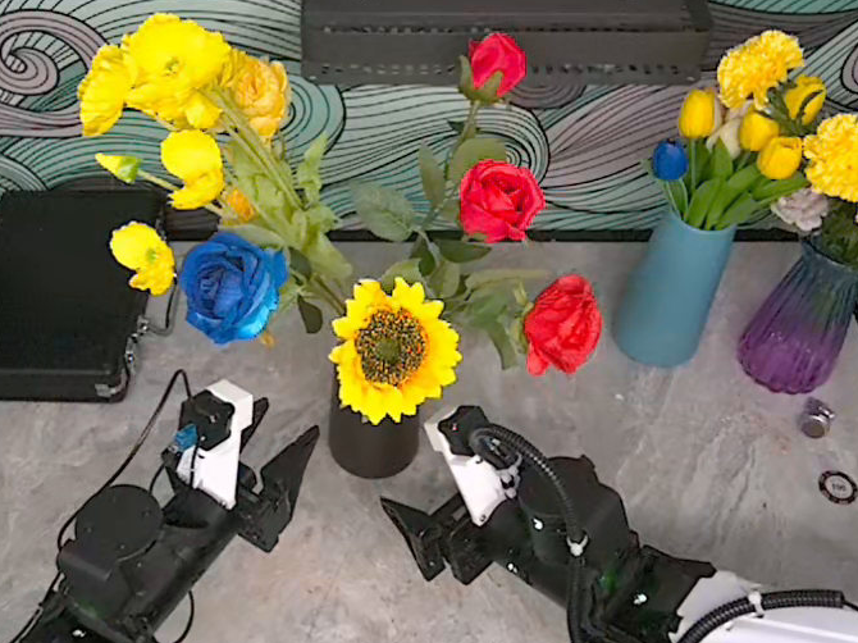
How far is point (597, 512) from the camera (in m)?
0.629
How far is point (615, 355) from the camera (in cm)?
111.9
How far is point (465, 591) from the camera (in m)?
0.921
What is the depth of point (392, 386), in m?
0.634
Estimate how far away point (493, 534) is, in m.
0.737
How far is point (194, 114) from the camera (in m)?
0.646
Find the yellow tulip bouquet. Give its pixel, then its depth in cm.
(713, 170), 89.3 cm
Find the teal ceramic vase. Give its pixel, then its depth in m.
(666, 309), 1.024 m
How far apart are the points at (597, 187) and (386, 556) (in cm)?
57.9
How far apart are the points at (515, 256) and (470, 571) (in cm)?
55.6
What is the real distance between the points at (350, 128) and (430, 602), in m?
0.576
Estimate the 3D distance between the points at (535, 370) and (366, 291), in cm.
17.9
